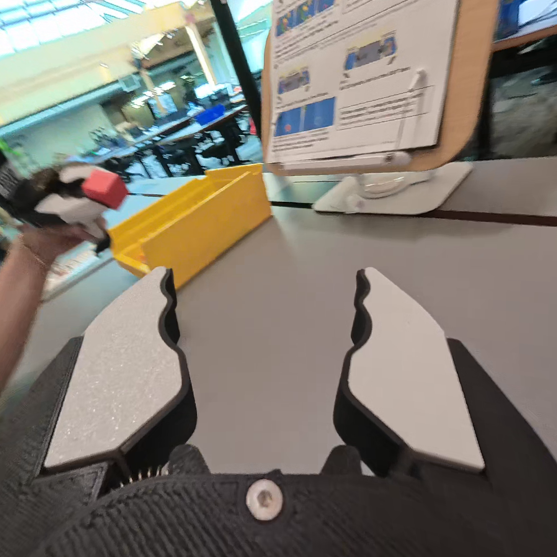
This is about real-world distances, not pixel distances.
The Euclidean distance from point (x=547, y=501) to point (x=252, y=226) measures 58.7 centimeters.
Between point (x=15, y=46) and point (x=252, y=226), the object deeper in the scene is point (x=15, y=46).
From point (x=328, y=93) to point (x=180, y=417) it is 47.9 centimeters.
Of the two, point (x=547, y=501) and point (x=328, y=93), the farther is point (x=328, y=93).
